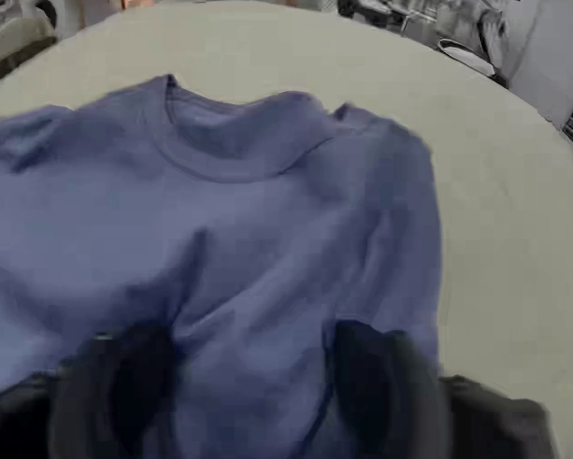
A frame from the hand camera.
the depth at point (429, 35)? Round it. Around 213 centimetres.
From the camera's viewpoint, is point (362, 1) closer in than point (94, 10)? No.
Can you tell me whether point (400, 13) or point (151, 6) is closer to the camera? Point (151, 6).
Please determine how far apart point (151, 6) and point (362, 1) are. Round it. Around 330 centimetres.
